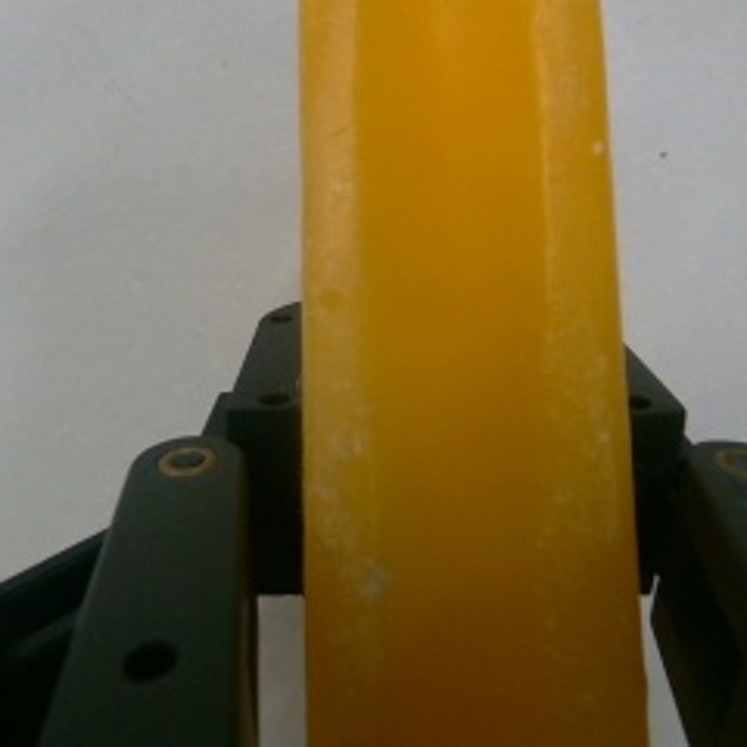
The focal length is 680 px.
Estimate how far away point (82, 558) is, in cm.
7.4
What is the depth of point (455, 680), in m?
0.07
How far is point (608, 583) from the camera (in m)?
0.07
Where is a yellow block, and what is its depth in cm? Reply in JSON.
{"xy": [471, 599], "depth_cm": 6.8}
